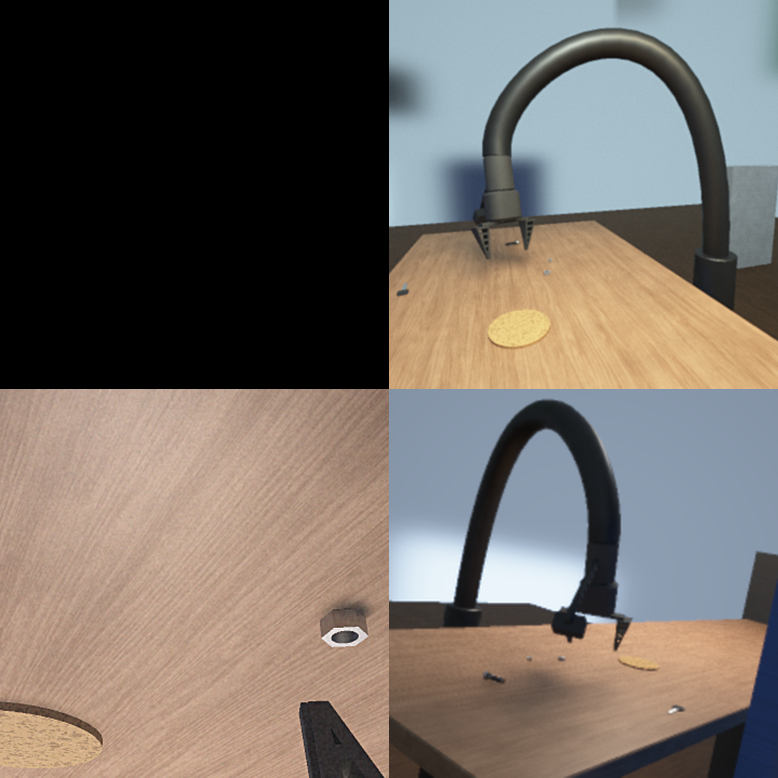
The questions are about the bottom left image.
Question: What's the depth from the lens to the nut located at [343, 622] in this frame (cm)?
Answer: Around 18.0 cm.

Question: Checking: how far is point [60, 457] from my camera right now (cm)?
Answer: 13.2 cm.

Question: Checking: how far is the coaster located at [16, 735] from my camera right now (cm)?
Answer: The camera is 27.9 cm from the coaster located at [16, 735].

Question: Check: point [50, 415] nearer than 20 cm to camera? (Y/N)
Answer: Y.

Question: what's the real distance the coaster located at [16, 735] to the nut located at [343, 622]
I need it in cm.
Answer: That's roughly 17.5 cm.

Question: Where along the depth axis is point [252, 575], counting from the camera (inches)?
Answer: I'd say 6.7 in.

